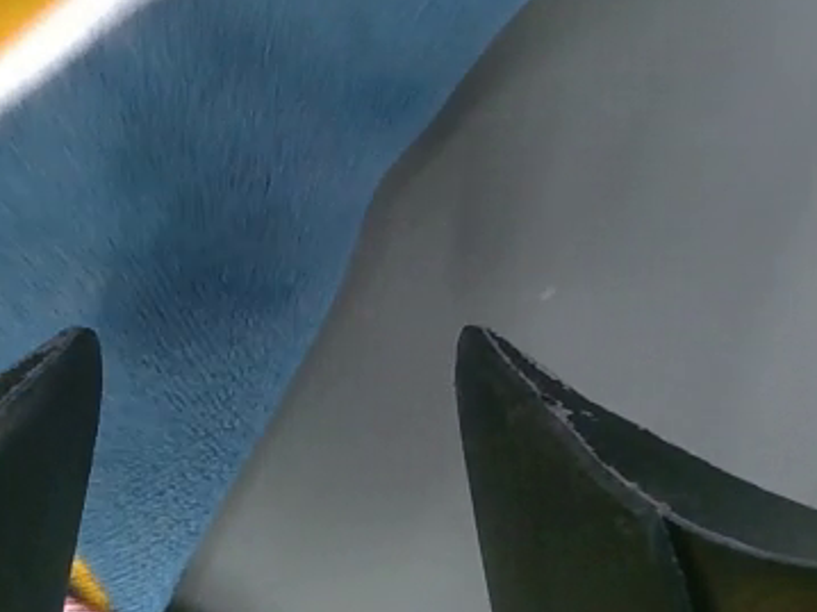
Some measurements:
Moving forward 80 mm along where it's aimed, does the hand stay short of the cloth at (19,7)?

No.

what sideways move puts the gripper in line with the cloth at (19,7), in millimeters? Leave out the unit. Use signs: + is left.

46

